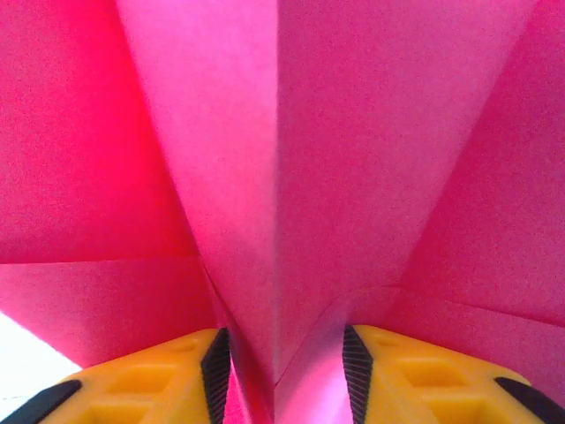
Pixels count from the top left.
Prompt: What is the depth value of the surface at <207, 345>?
Options: 13.9 in | 3.1 in | 29.3 in | 6.6 in
Response: 3.1 in

Prompt: What's the range from the camera to the surface at <286, 289>?
Options: 6.6 in | 2.7 in | 1.7 in | 4.2 in
Response: 2.7 in

Prompt: Quick one: depth of the surface at <328, 306>?
Options: 3.1 in | 0.5 in | 0.9 in | 1.7 in
Response: 3.1 in

